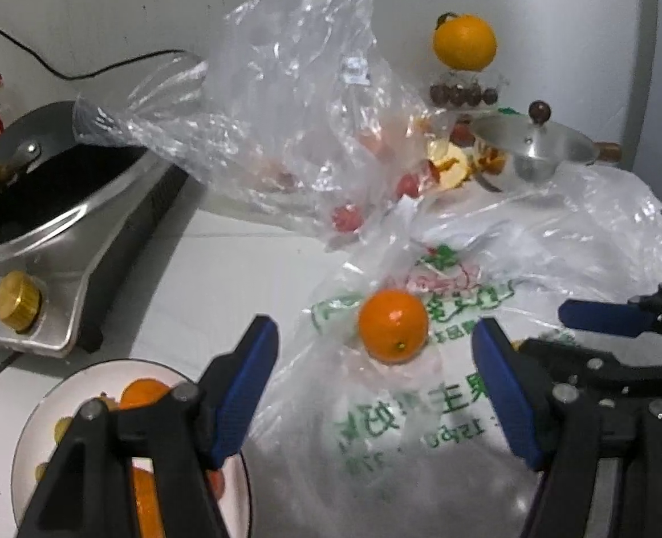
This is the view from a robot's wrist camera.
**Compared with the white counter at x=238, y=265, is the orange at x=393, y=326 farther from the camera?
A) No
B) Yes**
A

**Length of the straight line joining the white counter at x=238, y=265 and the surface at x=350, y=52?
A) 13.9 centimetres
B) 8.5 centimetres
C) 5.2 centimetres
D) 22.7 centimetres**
D

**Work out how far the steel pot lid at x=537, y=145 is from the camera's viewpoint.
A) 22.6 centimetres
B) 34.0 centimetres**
B

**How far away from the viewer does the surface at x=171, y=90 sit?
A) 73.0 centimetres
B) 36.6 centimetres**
B

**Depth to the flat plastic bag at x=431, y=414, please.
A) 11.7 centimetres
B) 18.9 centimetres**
B

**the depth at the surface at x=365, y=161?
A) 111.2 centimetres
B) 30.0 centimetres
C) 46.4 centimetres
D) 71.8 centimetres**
B

